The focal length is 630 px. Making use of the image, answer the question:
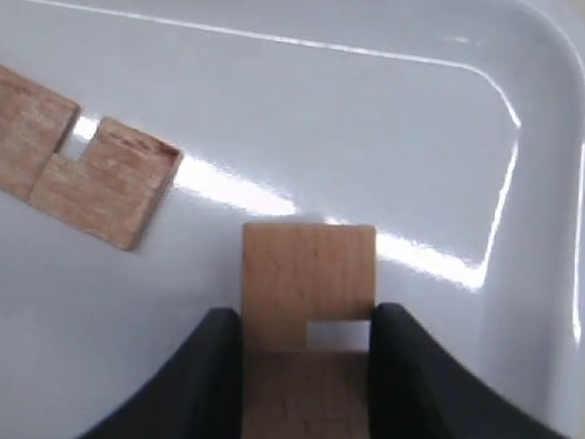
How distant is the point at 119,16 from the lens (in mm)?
146

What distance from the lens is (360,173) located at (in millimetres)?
148

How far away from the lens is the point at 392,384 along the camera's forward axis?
0.316ft

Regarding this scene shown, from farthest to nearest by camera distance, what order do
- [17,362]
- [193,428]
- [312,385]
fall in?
[17,362] > [312,385] > [193,428]

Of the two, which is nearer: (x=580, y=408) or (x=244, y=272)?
(x=244, y=272)

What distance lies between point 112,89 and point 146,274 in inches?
1.71

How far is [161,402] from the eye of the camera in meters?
0.082

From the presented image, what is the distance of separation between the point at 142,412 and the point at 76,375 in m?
0.069

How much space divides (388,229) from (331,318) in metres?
0.034

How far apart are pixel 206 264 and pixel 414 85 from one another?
64 millimetres

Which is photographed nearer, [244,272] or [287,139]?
[244,272]

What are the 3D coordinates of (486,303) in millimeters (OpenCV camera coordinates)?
(44, 19, 148)

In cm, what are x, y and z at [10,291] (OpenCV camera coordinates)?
(-6.3, 1.6, 14.2)

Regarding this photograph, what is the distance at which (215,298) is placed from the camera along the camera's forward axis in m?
0.145

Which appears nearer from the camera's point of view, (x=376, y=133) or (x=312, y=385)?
(x=312, y=385)

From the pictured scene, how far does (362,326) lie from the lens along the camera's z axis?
138 mm

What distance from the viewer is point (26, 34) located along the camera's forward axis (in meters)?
0.145

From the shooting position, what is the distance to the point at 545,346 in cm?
14.3

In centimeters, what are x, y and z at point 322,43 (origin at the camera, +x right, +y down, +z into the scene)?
(0.7, -4.1, 14.9)

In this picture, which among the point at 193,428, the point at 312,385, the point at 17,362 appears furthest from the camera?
the point at 17,362

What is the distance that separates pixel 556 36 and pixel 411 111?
0.035 metres

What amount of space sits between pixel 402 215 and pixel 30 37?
0.095m

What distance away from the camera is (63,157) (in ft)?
0.461
